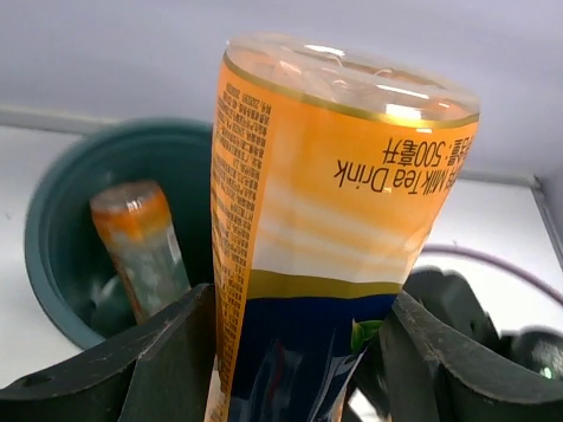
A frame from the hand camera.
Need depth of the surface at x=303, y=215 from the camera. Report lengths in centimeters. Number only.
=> 9.4
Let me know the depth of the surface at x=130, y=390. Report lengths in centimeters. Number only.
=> 8.0
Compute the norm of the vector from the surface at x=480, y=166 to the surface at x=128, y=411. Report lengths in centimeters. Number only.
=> 94.4
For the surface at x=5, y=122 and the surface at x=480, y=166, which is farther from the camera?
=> surface at x=480, y=166
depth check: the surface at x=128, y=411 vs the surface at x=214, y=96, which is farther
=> surface at x=214, y=96
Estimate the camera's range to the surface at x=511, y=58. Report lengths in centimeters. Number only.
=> 67.2
